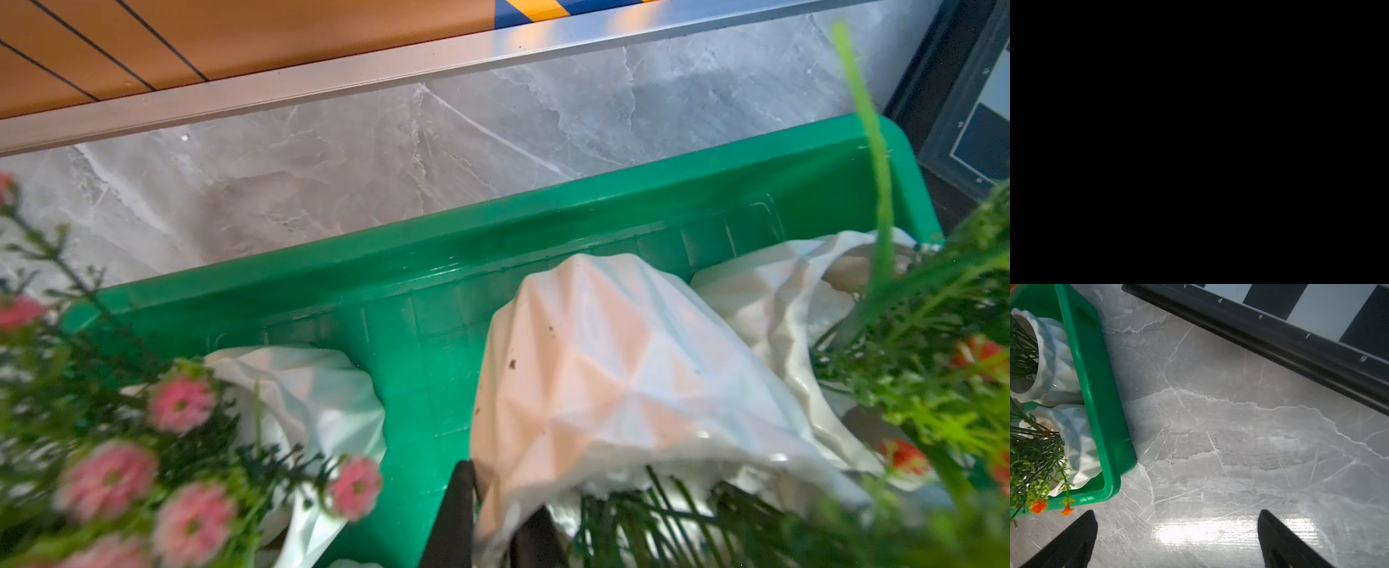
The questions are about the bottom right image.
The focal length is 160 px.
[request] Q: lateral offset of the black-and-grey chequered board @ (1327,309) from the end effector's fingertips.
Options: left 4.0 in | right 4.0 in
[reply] right 4.0 in
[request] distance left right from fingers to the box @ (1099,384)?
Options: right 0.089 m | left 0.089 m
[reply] left 0.089 m
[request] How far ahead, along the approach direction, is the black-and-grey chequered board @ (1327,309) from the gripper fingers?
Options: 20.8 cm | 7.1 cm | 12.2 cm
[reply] 7.1 cm
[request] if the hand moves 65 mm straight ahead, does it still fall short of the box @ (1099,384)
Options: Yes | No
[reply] Yes
